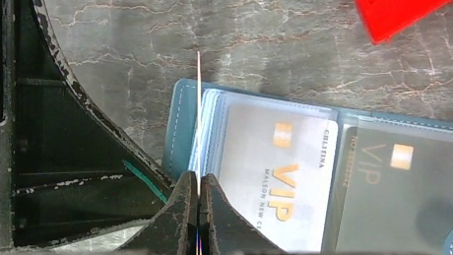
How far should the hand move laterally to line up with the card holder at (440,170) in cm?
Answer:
right: 11.4
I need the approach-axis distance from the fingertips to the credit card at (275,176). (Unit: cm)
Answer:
2.3
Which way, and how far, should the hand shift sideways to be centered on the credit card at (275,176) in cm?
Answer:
right: 3.7
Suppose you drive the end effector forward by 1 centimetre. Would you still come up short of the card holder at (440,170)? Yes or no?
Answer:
Yes.
